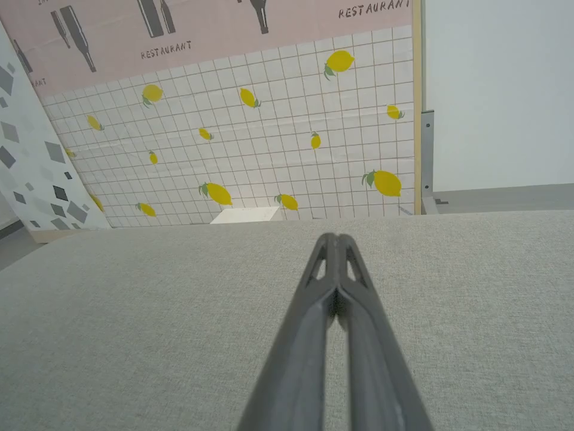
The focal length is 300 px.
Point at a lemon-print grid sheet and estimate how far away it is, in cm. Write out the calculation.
Position in the image: (305, 144)
Edges: (225, 57), (250, 206)
Span in the image = √((250 − 225)² + (206 − 57)²) = 151 px
Actual span ≈ 46.7 cm
Depth = focal length × actual span ÷ span in the image = 300 × 46.7 ÷ 151 = 92.8 cm
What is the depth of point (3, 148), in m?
1.14
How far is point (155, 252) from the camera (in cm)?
42.7
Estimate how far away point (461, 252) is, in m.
0.32
